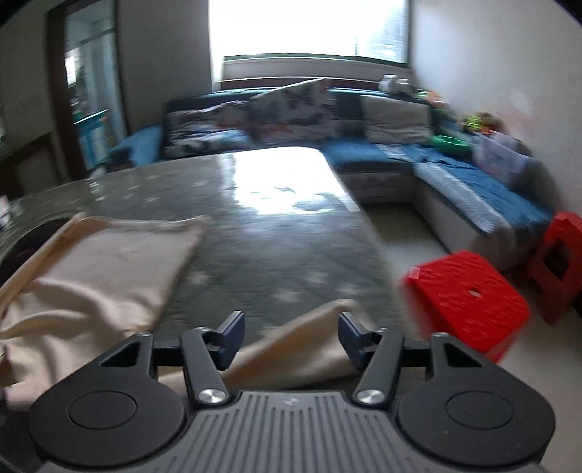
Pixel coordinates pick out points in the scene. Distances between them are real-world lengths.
point-to-point distance point column 385, row 223–point column 502, row 338: 119.9 centimeters.
point column 381, row 42 compared to point column 231, row 248, nearer: Point column 231, row 248.
camera-to-point column 148, row 247 distance: 31.8 centimeters.
distance from camera to point column 385, row 223: 154.3 centimeters.
camera depth of point column 502, row 338: 40.4 centimeters.
point column 134, row 130 depth: 181.2 centimeters.
point column 203, row 298 depth (from camera): 26.4 centimeters.
